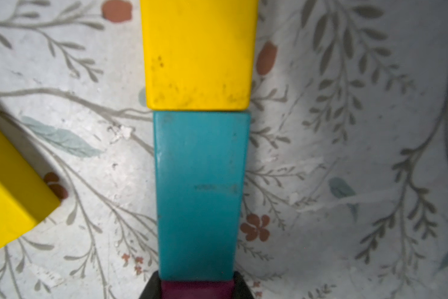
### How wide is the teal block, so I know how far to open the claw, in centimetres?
Approximately 2.8 centimetres

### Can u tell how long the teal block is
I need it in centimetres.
Approximately 5.9 centimetres

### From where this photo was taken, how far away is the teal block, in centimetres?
Approximately 6.2 centimetres

